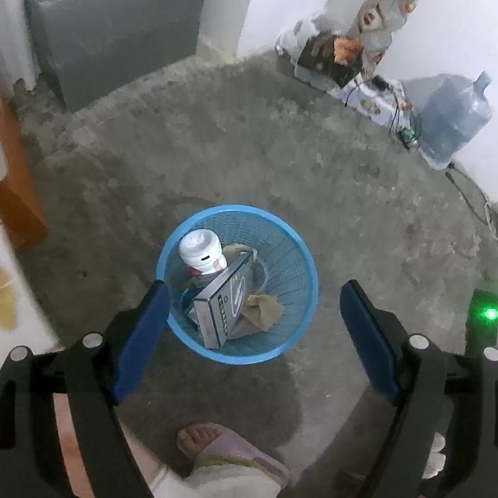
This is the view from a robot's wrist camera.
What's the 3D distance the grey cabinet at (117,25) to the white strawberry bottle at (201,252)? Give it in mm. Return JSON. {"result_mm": 698}
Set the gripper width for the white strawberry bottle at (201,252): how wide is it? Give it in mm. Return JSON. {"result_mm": 58}
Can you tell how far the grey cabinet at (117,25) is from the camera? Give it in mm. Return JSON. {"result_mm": 583}
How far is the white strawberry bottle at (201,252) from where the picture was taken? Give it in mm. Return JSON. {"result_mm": 374}
